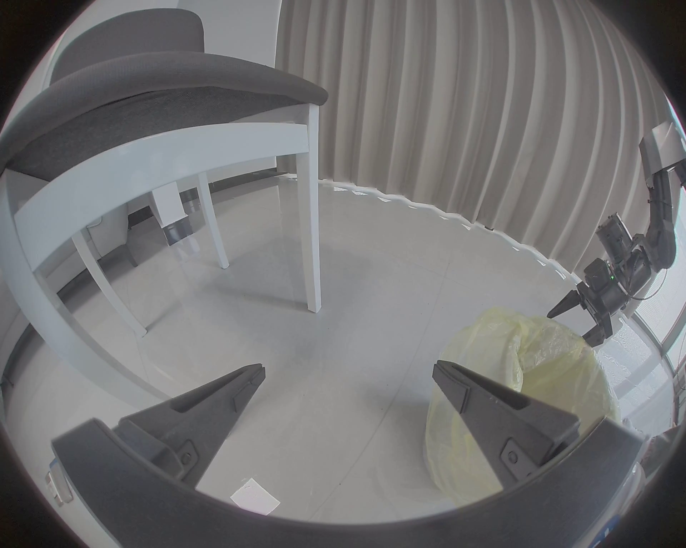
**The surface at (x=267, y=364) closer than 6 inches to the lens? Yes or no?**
No.

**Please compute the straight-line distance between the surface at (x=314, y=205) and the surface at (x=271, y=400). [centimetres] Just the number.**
36

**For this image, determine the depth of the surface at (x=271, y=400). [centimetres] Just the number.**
29

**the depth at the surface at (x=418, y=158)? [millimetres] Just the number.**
1016

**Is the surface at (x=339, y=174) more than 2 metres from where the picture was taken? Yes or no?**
No.

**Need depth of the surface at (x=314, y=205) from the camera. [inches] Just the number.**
12

